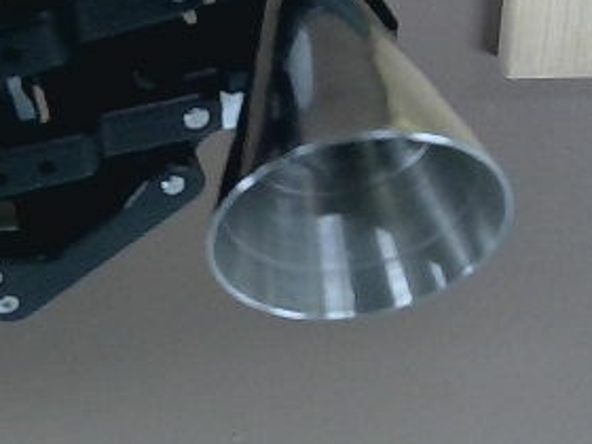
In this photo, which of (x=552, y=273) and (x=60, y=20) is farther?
(x=552, y=273)

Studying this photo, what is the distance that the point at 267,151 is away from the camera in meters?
0.14

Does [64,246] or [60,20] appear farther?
[64,246]

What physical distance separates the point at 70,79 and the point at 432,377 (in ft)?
1.14

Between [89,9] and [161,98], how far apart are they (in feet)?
0.09

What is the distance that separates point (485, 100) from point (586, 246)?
0.09 m

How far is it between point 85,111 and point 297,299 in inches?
2.10

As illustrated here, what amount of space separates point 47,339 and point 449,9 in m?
0.26

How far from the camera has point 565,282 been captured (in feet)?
1.49

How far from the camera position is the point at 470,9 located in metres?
0.37

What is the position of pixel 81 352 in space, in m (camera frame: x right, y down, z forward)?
(-0.107, 0.065, 0.489)

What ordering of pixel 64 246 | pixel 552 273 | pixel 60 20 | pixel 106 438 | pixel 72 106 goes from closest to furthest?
pixel 60 20 < pixel 72 106 < pixel 64 246 < pixel 552 273 < pixel 106 438

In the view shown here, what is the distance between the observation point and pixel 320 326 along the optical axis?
1.556 ft

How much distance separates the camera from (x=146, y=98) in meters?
0.18

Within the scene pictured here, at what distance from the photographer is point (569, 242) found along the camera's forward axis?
0.44 m

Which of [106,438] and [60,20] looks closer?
[60,20]

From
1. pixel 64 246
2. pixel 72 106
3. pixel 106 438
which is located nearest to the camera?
pixel 72 106

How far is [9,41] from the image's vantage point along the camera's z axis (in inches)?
6.12

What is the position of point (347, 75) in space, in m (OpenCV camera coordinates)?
(0.008, -0.022, 0.148)

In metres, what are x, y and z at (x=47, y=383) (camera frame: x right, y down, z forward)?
(-0.128, 0.083, 0.504)

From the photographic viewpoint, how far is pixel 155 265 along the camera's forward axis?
0.45 m

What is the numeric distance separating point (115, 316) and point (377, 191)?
1.050ft

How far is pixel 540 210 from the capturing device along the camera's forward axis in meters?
0.43
